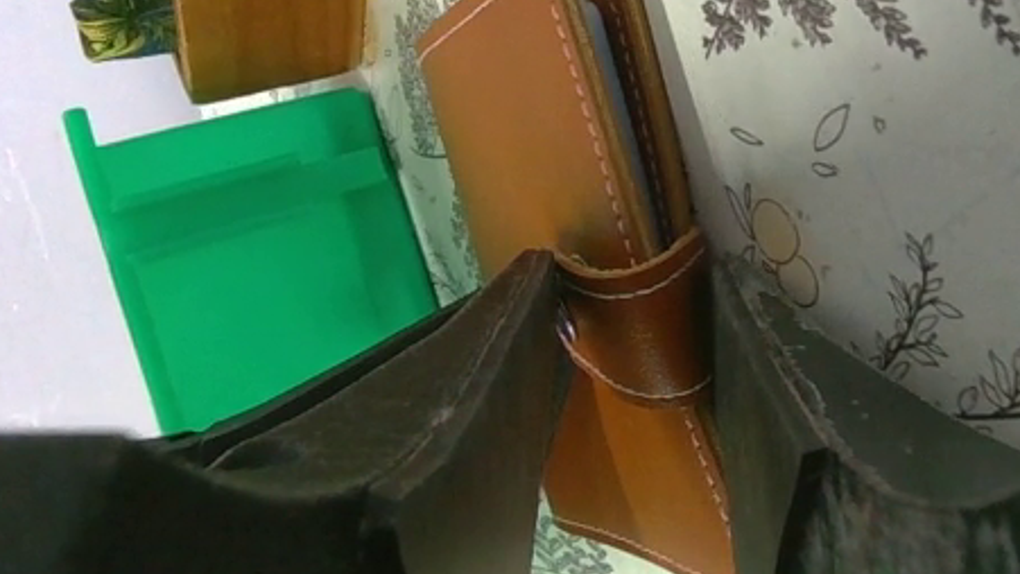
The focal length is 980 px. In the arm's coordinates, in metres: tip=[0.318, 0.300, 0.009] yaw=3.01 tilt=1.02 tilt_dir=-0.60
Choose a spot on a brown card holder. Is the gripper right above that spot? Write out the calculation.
Brown card holder: at (562, 193)
Where the gripper would land: (634, 278)
Error right in the picture ≈ -0.018 m
Error up in the picture ≈ 0.007 m
Picture right, in the arm's axes = (cos(yaw), sin(yaw)) = (cos(3.01), sin(3.01)) = (-0.991, 0.131)
Picture up, in the arm's axes = (-sin(yaw), cos(yaw)) = (-0.131, -0.991)
Move = error right · picture right + error up · picture up = -0.018 · (-0.991, 0.131) + 0.007 · (-0.131, -0.991) = (0.017, -0.009) m
Target = tip + move = (0.318, 0.300) + (0.017, -0.009) = (0.335, 0.291) m
Distance to move = √(0.017² + (-0.009)²) = 0.019 m
Lined up (within 0.02 m)? 0.019 < 0.02, so yes
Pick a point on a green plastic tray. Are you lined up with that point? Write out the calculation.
Green plastic tray: at (247, 202)
Where the gripper would land: (634, 278)
Error right in the picture ≈ -0.146 m
Error up in the picture ≈ -0.046 m (measured in the arm's xy plane; from this camera angle, the point appears above the landing spot)
Picture right, in the arm's axes = (cos(yaw), sin(yaw)) = (cos(3.01), sin(3.01)) = (-0.991, 0.131)
Picture up, in the arm's axes = (-sin(yaw), cos(yaw)) = (-0.131, -0.991)
Move = error right · picture right + error up · picture up = -0.146 · (-0.991, 0.131) + (-0.046) · (-0.131, -0.991) = (0.151, 0.026) m
Target = tip + move = (0.318, 0.300) + (0.151, 0.026) = (0.469, 0.326) m
Distance to move = √(0.151² + 0.026²) = 0.153 m
Lined up (within 0.02 m)? 0.153 ≥ 0.02, so no
